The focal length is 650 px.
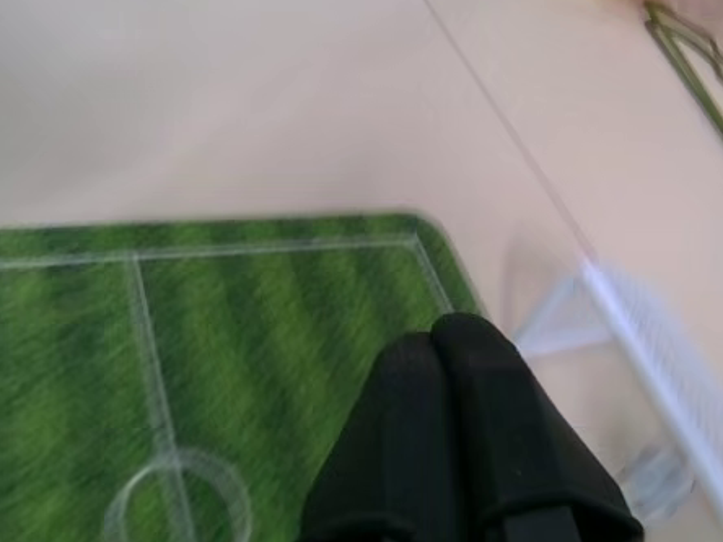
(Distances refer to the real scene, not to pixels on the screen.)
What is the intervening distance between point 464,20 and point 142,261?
0.27m

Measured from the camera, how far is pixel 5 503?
0.17m

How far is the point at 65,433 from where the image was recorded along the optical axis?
18.1 cm

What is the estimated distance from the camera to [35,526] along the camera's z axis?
0.16m

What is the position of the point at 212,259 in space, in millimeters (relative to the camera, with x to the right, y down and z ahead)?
(-52, -4, 231)

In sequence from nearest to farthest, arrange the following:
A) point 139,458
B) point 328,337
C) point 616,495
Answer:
point 616,495 < point 139,458 < point 328,337

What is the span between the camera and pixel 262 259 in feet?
0.78

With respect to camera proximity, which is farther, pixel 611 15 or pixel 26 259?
pixel 611 15

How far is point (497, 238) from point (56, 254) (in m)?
0.17

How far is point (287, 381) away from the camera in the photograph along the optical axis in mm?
210

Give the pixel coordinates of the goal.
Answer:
(696, 477)

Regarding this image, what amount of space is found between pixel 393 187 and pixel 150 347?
0.13 metres

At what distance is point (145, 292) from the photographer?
21.5 cm

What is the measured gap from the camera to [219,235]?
0.24 m

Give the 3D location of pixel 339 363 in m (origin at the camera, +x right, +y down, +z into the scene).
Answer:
(-0.007, 0.032, 0.219)

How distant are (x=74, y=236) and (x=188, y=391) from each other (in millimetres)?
67

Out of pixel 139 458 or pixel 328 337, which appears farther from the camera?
pixel 328 337

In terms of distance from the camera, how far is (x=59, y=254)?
215mm
